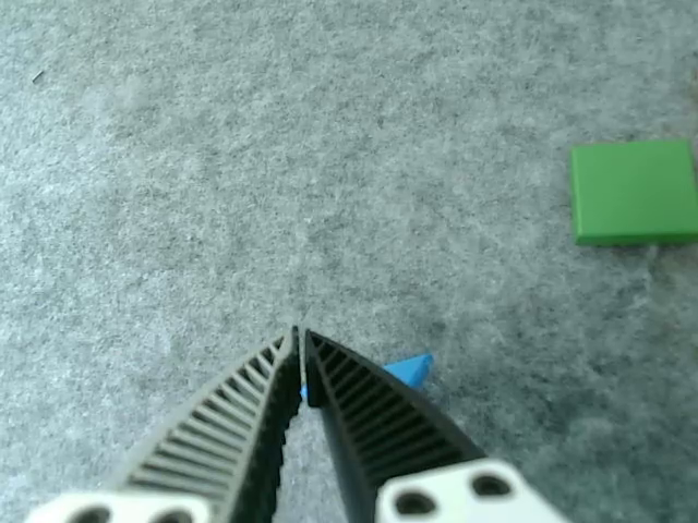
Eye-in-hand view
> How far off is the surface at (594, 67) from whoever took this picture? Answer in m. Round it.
0.19
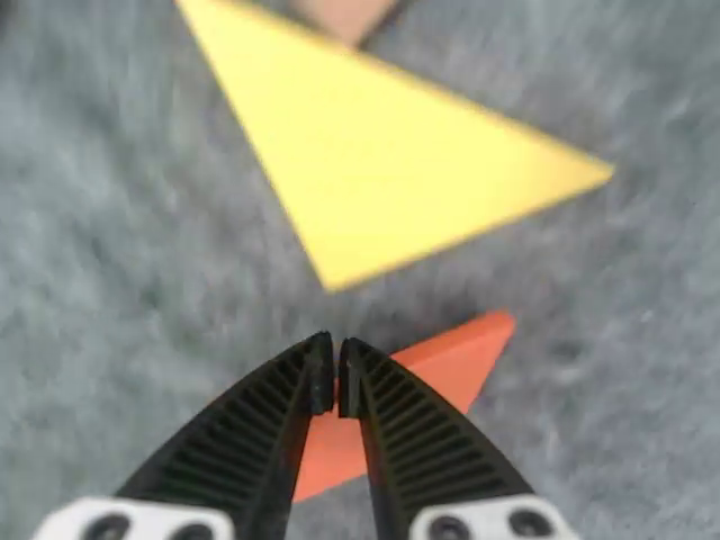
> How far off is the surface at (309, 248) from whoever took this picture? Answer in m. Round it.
0.11
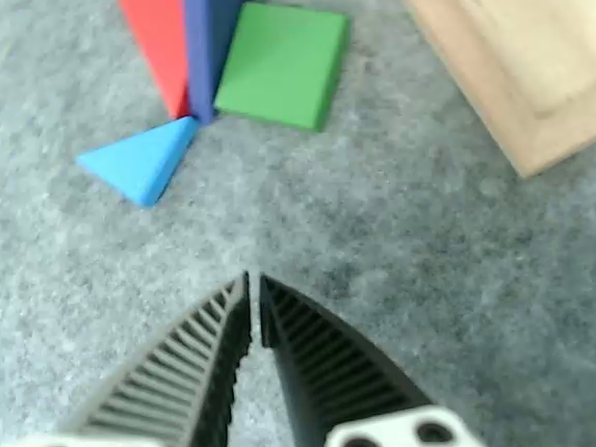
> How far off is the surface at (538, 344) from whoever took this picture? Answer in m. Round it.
0.13
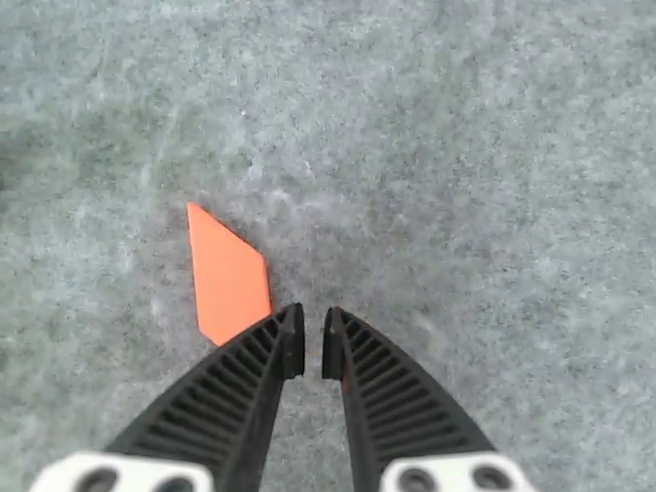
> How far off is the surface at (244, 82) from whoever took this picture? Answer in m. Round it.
0.19
